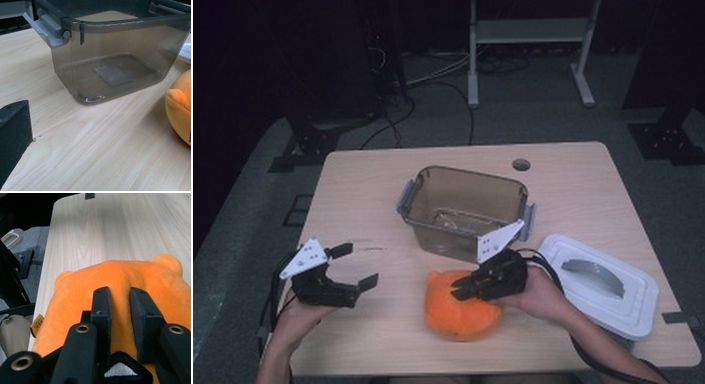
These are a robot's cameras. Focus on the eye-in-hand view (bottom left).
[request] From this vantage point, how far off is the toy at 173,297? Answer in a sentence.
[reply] I'd estimate 12.4 cm.
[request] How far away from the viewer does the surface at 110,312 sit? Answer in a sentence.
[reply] The depth is 7.9 cm.
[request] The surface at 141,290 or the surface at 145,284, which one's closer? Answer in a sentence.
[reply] I'd say the surface at 141,290.
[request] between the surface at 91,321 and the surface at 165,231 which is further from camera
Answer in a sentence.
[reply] I think the surface at 165,231.
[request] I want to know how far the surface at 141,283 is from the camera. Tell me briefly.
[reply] Maybe 13.7 cm.
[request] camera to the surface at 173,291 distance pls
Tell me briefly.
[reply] 12.9 cm from the camera.
